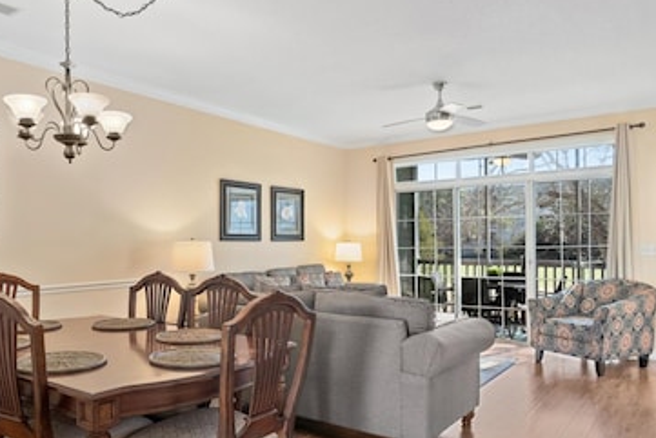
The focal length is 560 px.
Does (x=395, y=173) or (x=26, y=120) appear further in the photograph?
(x=395, y=173)

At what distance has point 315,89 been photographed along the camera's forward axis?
5.42 meters

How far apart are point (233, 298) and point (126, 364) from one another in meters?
1.07

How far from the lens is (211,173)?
584cm

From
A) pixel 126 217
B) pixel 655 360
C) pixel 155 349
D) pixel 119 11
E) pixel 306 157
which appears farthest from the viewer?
pixel 306 157

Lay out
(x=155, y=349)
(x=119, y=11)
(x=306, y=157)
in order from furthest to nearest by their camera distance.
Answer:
(x=306, y=157)
(x=119, y=11)
(x=155, y=349)

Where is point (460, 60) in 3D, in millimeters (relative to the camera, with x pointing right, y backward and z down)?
(1033, -4658, -1248)

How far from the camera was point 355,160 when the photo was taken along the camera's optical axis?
27.0ft

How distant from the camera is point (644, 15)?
12.7 feet

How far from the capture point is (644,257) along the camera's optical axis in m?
6.17

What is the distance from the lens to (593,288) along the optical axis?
5907 millimetres

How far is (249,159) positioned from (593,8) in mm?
3748

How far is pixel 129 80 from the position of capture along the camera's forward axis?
4902mm

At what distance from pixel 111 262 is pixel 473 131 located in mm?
4657

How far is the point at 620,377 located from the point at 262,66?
13.7ft

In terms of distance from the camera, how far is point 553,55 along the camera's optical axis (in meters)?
4.61

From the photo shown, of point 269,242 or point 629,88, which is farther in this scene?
point 269,242

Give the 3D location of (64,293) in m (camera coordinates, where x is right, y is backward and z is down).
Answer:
(-2.11, -4.31, 0.60)

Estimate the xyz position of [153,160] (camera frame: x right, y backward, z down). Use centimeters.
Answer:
(-164, -517, -54)

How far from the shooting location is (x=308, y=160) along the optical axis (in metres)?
7.45

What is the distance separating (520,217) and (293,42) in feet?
13.2

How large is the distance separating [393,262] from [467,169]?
5.07 feet
